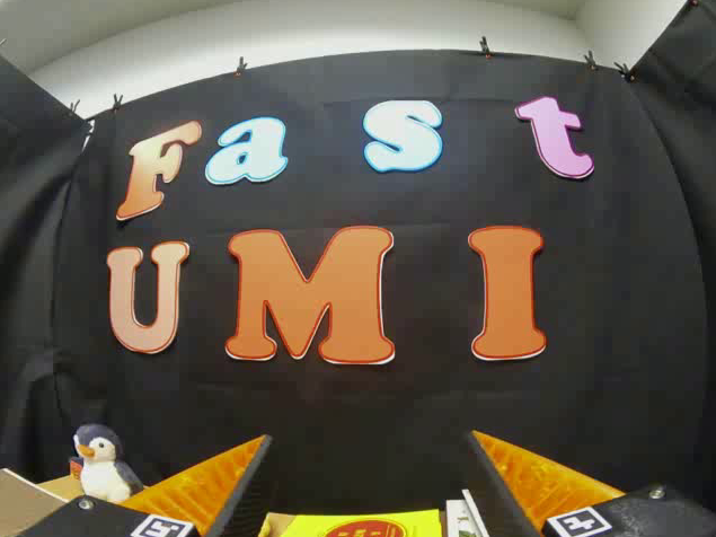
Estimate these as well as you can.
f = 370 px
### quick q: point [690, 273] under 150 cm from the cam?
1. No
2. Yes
2

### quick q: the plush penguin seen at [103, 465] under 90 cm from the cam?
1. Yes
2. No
1

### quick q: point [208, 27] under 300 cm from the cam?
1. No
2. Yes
2

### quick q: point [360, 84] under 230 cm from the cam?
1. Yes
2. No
1

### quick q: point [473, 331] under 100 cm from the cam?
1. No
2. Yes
2

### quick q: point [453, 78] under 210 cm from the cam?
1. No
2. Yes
2

